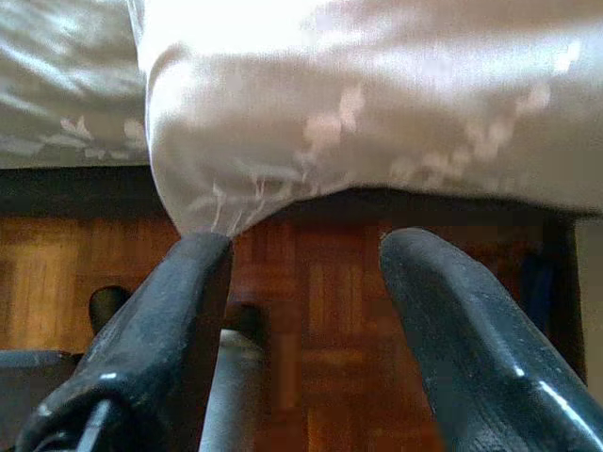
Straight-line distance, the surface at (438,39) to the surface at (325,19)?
2.0 inches
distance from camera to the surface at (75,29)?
10.7 inches
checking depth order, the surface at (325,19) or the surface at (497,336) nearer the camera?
The surface at (497,336)
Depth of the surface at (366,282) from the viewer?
27.2 inches
